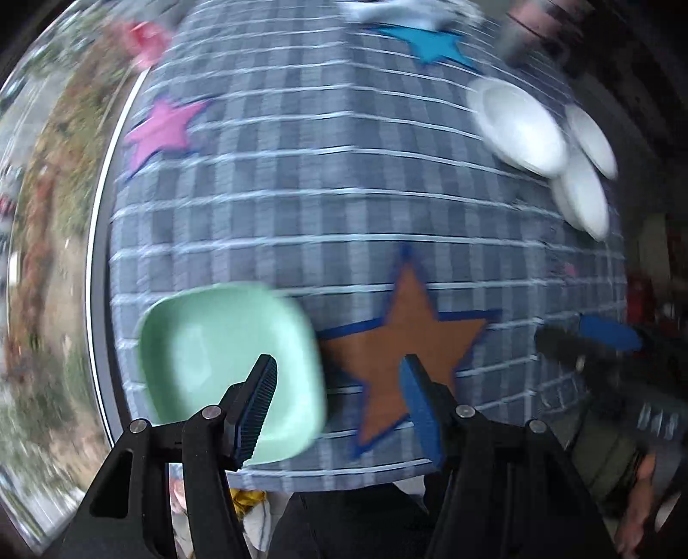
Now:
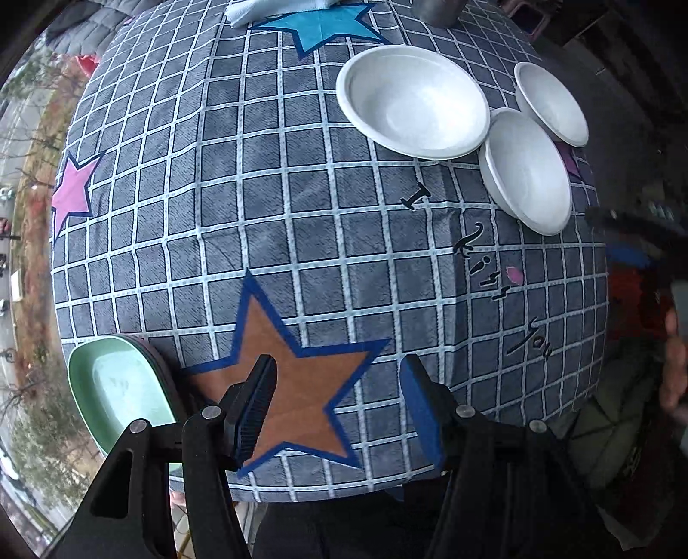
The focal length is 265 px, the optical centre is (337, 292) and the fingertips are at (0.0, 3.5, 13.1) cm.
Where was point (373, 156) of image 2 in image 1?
[489, 164]
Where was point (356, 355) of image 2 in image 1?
[478, 322]
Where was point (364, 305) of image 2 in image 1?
[485, 279]
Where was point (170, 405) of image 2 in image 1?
[307, 368]
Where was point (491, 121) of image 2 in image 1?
[567, 152]
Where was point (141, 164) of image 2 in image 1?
[266, 117]
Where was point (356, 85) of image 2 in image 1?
[488, 106]
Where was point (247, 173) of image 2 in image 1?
[395, 152]
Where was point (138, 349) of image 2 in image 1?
[280, 303]
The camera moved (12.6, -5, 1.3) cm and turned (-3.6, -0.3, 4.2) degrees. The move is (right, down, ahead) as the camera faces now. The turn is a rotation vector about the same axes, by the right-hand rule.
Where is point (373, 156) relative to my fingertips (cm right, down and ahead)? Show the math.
In image 1: (489, 164)
Lens distortion: too large to triangulate
Estimated depth ~ 21.1 cm
Right of the camera ~ 3.2 cm
Down from the camera ~ -12.1 cm
Offset = (right, down, depth) - fingertips = (3.2, -12.1, 21.1) - (0.0, 3.5, 13.1) = (3.2, -15.6, 8.0) cm
If I closed now, would that point be between the fingertips? no
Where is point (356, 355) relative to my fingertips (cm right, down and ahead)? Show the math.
In image 1: (478, 322)
Lens distortion: too large to triangulate
Estimated depth ~ 22.0 cm
Right of the camera = (x - centre x) * depth / focal length = (356 - 337) * 22.0 / 265 = 1.6 cm
Down from the camera = (y - centre y) * depth / focal length = (355 - 292) * 22.0 / 265 = 5.2 cm
Offset = (right, down, depth) - fingertips = (1.6, 5.2, 22.0) - (0.0, 3.5, 13.1) = (1.6, 1.7, 8.9) cm
If I closed now, would that point be between the fingertips? no
